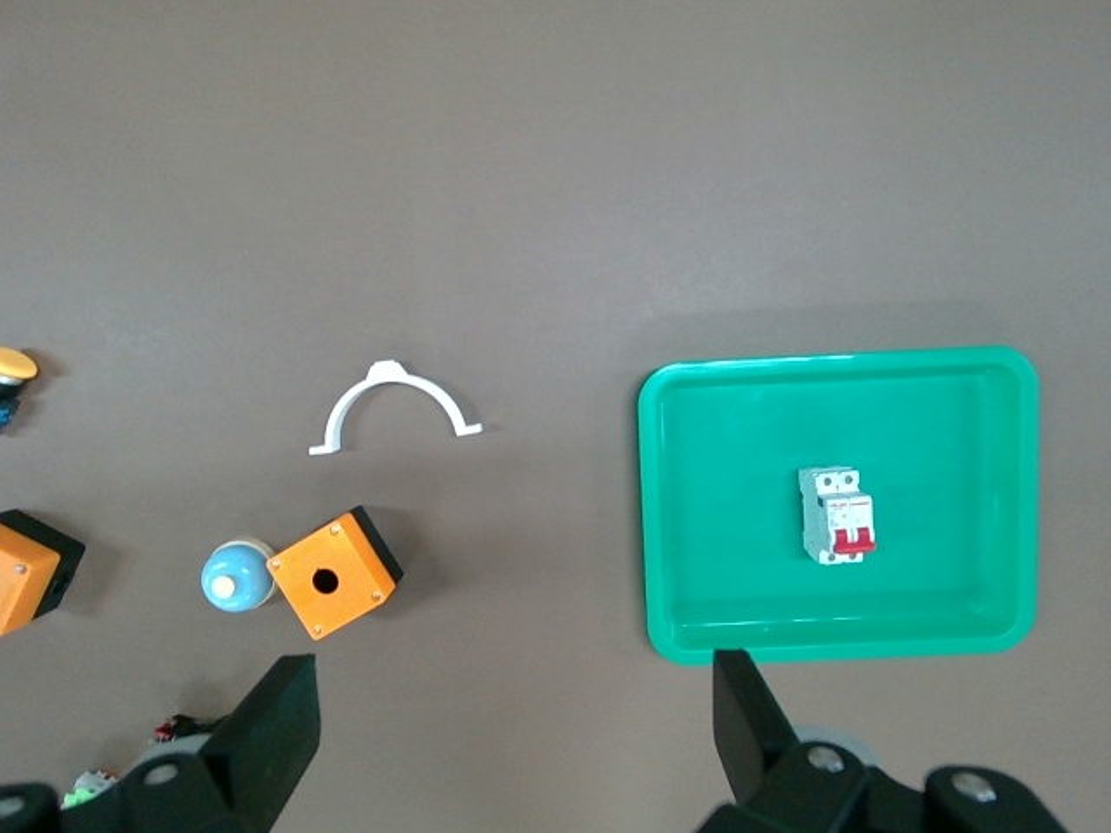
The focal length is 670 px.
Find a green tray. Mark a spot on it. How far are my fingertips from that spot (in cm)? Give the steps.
Where the fingertips would meet: at (515, 663), depth ≈ 16.4 cm
Green tray: at (934, 426), depth ≈ 58.2 cm
Forward = object depth − fingertip depth = 58.2 − 16.4 = 41.8 cm
Right of the fingertips ≈ 33.8 cm
Down from the fingertips ≈ -5.4 cm
Total distance = √(forward² + right² + down²) = √(41.8² + 33.8² + (-5.4)²) = 54.0 cm
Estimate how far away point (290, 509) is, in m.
0.606
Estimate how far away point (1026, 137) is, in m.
0.557
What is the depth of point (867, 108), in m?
0.558
